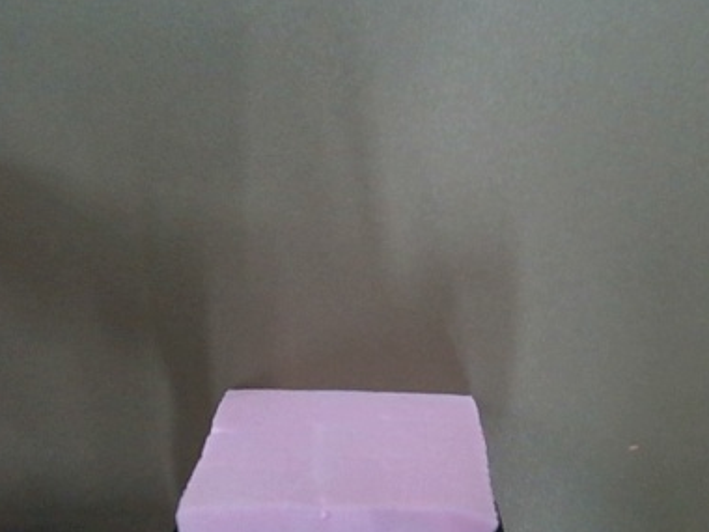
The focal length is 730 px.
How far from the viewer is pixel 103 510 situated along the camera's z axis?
0.190 m

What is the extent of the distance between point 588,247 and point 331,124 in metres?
0.069

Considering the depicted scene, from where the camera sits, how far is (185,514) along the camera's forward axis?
5.06 inches

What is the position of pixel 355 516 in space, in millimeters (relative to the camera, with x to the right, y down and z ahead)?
(0, 45, 128)

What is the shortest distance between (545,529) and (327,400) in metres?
0.070

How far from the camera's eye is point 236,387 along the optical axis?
183mm

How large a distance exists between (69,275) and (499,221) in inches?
4.15

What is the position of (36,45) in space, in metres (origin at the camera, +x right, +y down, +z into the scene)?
(-0.073, -0.051, 0.172)

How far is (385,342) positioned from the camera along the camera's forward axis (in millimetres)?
180

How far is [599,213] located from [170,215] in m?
0.104

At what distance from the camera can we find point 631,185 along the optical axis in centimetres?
17.2

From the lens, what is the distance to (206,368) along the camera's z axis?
182 mm

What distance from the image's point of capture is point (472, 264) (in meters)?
0.176

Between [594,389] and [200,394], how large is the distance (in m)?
0.100

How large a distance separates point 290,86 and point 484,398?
0.090 m

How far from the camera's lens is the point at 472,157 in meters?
0.172

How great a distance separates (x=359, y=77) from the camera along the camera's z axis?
17.0 cm

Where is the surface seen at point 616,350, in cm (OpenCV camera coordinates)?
(6.6, 2.1, 17.9)
